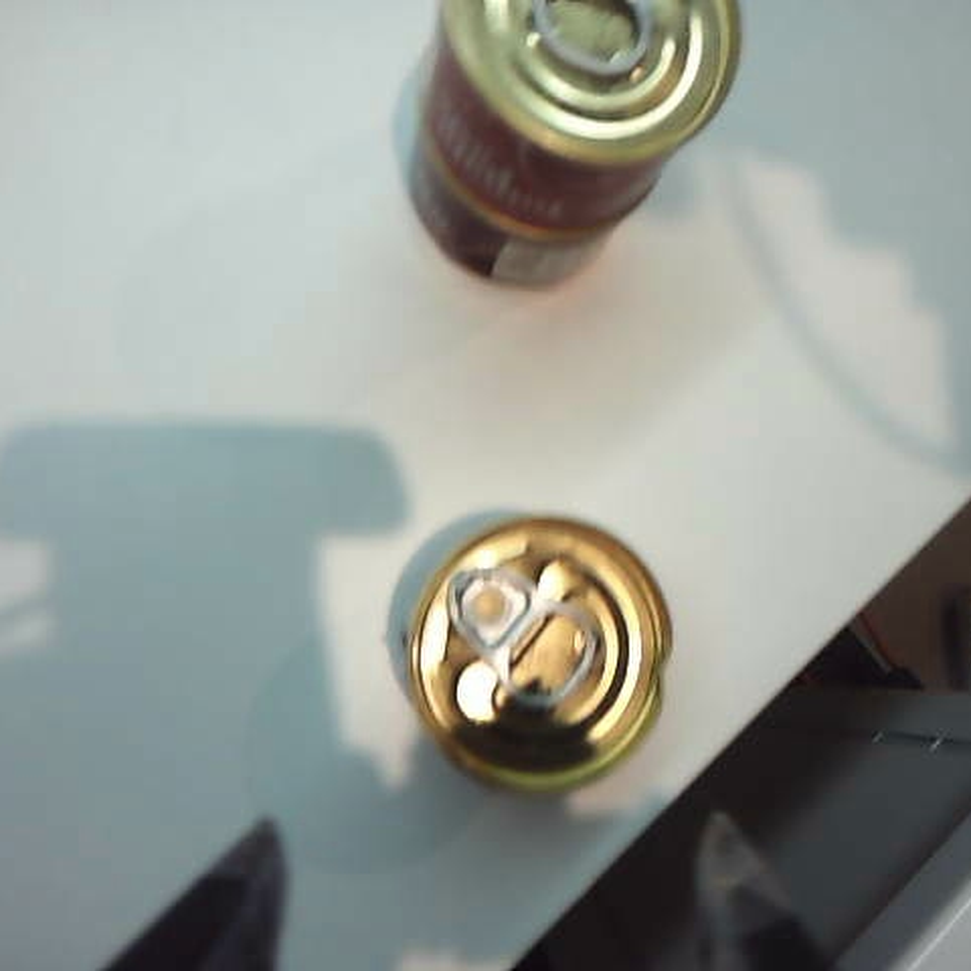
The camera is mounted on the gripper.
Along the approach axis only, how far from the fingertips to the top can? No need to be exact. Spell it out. eleven centimetres
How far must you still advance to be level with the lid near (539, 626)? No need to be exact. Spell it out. eight centimetres
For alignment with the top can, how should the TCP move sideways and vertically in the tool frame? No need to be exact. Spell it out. right by one centimetre and up by six centimetres
